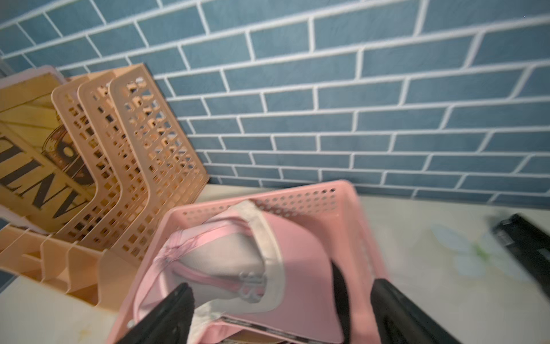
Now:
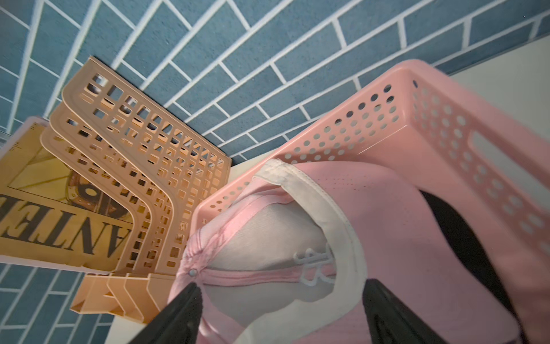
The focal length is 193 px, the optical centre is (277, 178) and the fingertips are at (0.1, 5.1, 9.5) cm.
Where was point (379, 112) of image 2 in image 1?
[324, 200]
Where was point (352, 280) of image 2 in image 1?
[272, 300]
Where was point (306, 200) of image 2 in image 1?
[261, 238]
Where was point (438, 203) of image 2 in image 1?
[337, 272]
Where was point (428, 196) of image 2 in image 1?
[333, 266]
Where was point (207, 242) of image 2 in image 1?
[184, 242]
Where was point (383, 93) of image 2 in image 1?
[330, 191]
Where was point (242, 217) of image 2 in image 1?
[214, 234]
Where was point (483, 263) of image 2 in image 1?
[345, 314]
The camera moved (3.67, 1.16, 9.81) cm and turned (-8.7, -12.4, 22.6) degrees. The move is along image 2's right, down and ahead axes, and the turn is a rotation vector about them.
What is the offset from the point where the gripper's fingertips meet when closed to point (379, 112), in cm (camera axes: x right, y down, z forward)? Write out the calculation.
Same point in image 1: (324, 200)
Lens distortion: small, but non-square pixels can throw off triangulation
Estimated depth ≈ 24.0 cm
Right of the camera ≈ 12.7 cm
Down from the camera ≈ -7.6 cm
From the fingertips = (right, down, depth) - fingertips = (12.7, -7.6, 24.0) - (0.1, 5.1, 9.5) = (12.6, -12.7, 14.5) cm
Would closing now pinch that exact spot? no
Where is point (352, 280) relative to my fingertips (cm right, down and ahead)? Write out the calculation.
Same point in image 1: (272, 300)
Lens distortion: small, but non-square pixels can throw off triangulation
Estimated depth ≈ 14.0 cm
Right of the camera ≈ 5.4 cm
Down from the camera ≈ 6.9 cm
From the fingertips = (right, down, depth) - fingertips = (5.4, 6.9, 14.0) - (0.1, 5.1, 9.5) = (5.3, 1.8, 4.5) cm
Would closing now pinch that exact spot? no
